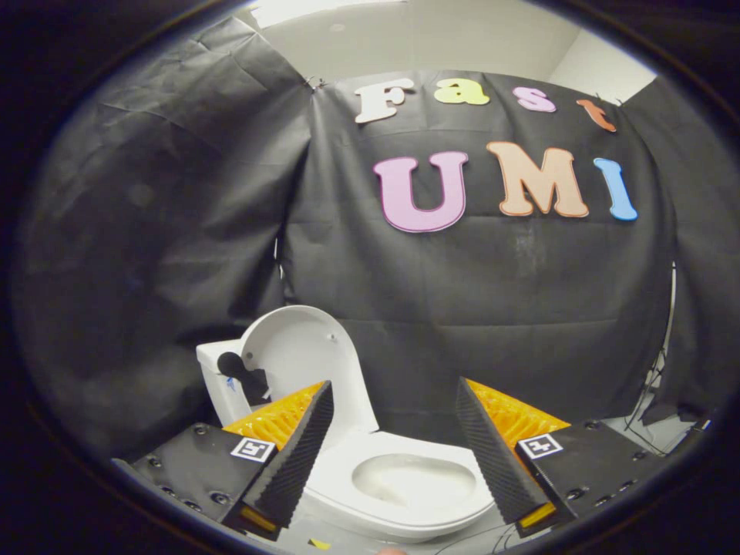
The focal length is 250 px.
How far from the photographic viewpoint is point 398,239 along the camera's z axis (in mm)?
769

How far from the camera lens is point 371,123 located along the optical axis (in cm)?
82.7

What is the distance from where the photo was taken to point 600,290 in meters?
0.552

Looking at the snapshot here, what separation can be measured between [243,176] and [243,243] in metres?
0.248

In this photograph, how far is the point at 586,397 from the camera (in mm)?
535

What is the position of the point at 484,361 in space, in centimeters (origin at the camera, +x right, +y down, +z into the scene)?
(33.9, 28.9, 66.4)

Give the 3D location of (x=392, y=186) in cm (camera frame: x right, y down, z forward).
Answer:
(6.8, -34.3, 78.2)

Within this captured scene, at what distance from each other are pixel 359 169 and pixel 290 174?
0.250 m

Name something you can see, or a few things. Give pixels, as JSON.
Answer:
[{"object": "white toilet", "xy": [394, 493]}, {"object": "pale floor strip", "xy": [644, 428]}, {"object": "white tank", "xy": [213, 378]}]

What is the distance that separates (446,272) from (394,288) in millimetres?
169

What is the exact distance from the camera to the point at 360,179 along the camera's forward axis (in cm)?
82.3

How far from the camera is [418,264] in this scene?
0.747 metres

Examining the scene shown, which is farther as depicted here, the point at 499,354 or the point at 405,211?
the point at 405,211

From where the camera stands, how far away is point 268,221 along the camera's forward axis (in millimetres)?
770

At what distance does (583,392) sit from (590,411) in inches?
5.22

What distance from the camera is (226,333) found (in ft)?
1.953

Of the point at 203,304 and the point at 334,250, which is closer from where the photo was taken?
the point at 203,304

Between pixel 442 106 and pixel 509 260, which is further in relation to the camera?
pixel 442 106
